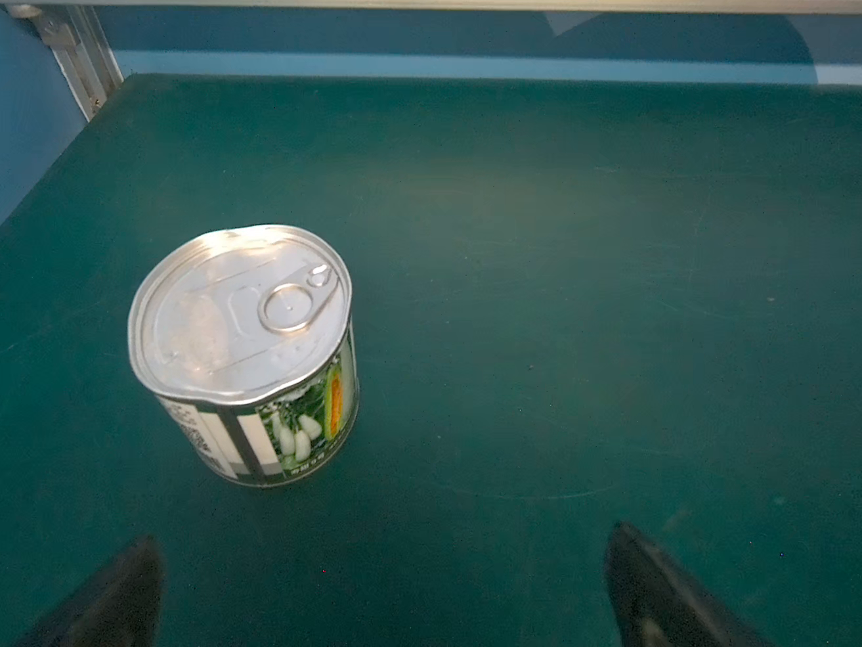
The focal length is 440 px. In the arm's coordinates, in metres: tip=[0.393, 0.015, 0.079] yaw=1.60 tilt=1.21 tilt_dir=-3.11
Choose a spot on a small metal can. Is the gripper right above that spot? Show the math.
Small metal can: at (241, 330)
Spot straight below the gripper: (374, 617)
Offset right in the picture ≈ -0.042 m
Offset up in the picture ≈ 0.062 m
Picture right, in the arm's axes = (cos(yaw), sin(yaw)) = (cos(1.60), sin(1.60)) = (-0.029, 1.000)
Picture up, in the arm's axes = (-sin(yaw), cos(yaw)) = (-1.000, -0.029)
Move = offset right × picture right + offset up × picture up = -0.042 × (-0.029, 1.000) + 0.062 × (-1.000, -0.029) = (-0.061, -0.044) m
New position = tip + move = (0.393, 0.015) + (-0.061, -0.044) = (0.332, -0.029) m
Length of the move = √((-0.061)² + (-0.044)²) = 0.075 m
Lined up (within 0.02 m)? 0.075 ≥ 0.02, so no
